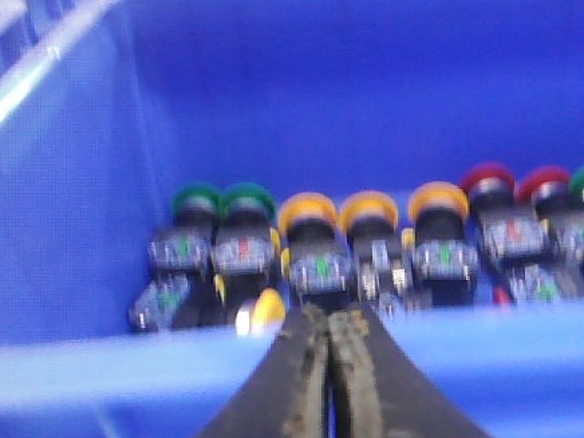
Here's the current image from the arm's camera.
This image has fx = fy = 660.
depth reading for point (556, 336) = 0.13 m.
camera range to point (340, 217) = 0.40 m.
range to point (521, 150) = 0.44 m.
deeper object, point (158, 170) vs point (35, 197) = Point (158, 170).
